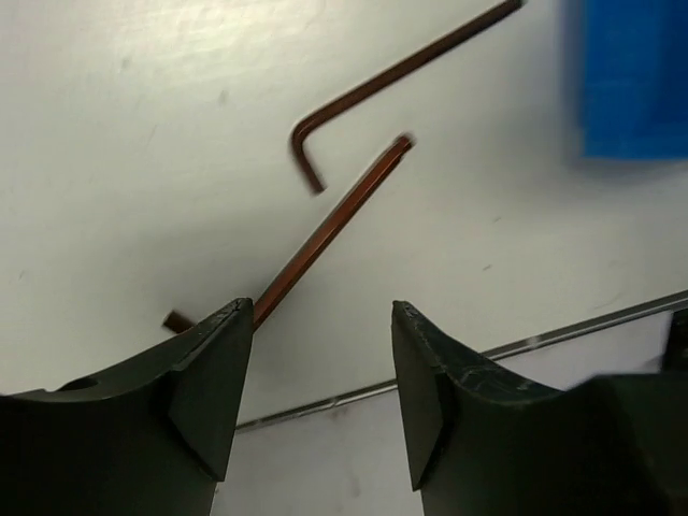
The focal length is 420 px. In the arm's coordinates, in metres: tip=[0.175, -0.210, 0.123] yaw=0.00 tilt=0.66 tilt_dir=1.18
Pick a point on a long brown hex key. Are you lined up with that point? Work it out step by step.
Long brown hex key: pixel (299, 133)
Going straight down, the gripper lands at: (276, 240)
Offset right in the image ≈ 0.015 m
Offset up in the image ≈ 0.060 m
Image right, in the arm's axes = (cos(yaw), sin(yaw)) = (cos(0.00), sin(0.00)) = (1.000, 0.000)
Image up, in the arm's axes = (-sin(yaw), cos(yaw)) = (0.000, 1.000)
Move = offset right × image right + offset up × image up = 0.015 × (1.000, 0.000) + 0.060 × (0.000, 1.000) = (0.015, 0.060) m
New position = tip + move = (0.175, -0.210) + (0.015, 0.060) = (0.190, -0.150) m
Length of the move = √(0.015² + 0.060²) = 0.062 m
Lined up (within 0.02 m)? 0.062 ≥ 0.02, so no
